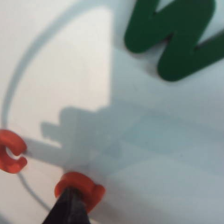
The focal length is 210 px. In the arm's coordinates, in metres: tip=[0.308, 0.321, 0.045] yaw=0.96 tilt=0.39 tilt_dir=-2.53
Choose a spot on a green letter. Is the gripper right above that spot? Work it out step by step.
Green letter: at (176, 35)
Where the gripper would land: (78, 182)
Offset right in the image: about 0.034 m
Offset up in the image: about 0.068 m
Image right, in the arm's axes = (cos(yaw), sin(yaw)) = (cos(0.96), sin(0.96)) = (0.574, 0.819)
Image up, in the arm's axes = (-sin(yaw), cos(yaw)) = (-0.819, 0.574)
Move = offset right * image right + offset up * image up = 0.034 * (0.574, 0.819) + 0.068 * (-0.819, 0.574) = (-0.036, 0.067) m
Target = tip + move = (0.308, 0.321) + (-0.036, 0.067) = (0.272, 0.388) m
Distance to move = sqrt((-0.036)^2 + 0.067^2) = 0.076 m
Lined up (within 0.02 m)? 0.076 >= 0.02, so no
